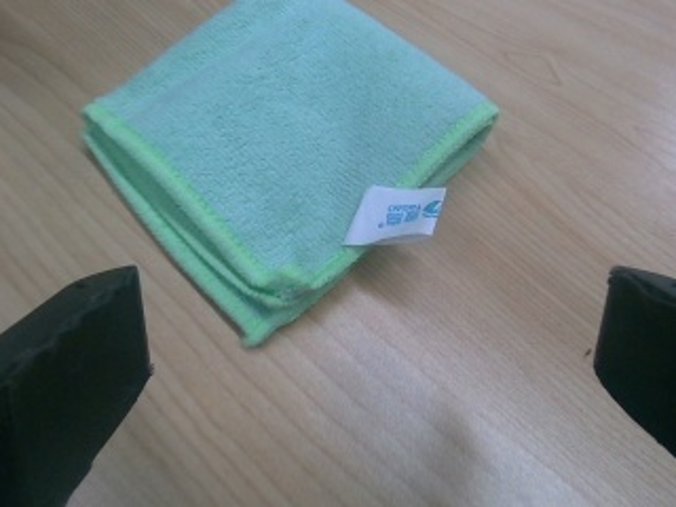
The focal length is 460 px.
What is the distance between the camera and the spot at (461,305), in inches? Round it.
approximately 6 inches
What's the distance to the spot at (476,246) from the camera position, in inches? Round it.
approximately 7 inches
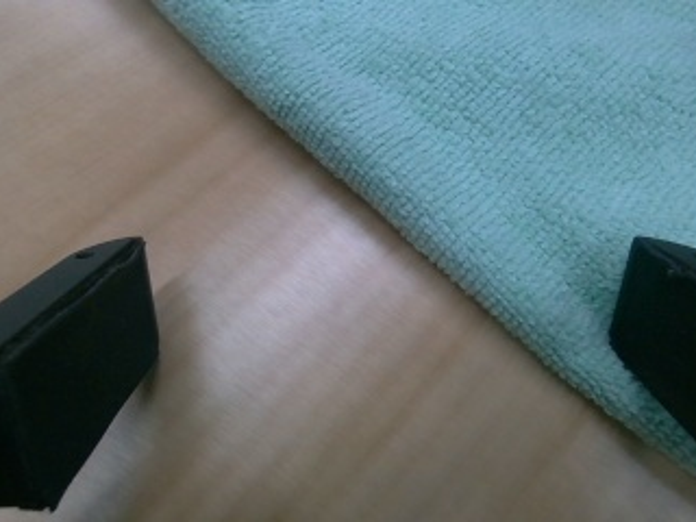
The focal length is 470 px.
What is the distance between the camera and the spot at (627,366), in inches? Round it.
approximately 3 inches
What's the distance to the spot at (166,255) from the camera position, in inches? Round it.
approximately 4 inches
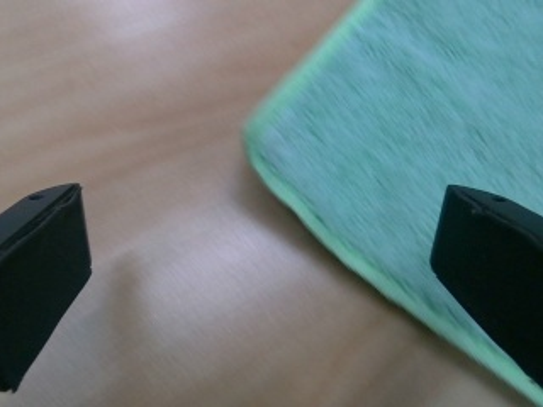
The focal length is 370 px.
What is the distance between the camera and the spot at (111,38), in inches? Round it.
approximately 6 inches
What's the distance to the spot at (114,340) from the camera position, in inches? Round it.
approximately 4 inches
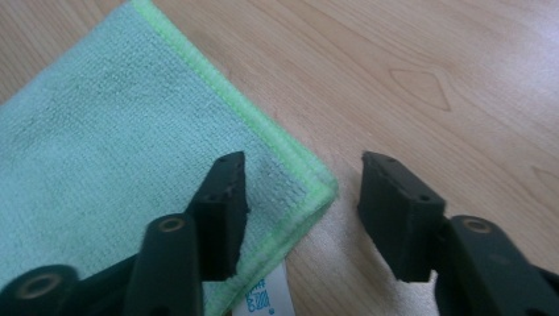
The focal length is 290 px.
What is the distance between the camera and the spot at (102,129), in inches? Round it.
approximately 4 inches
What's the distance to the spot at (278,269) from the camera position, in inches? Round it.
approximately 4 inches
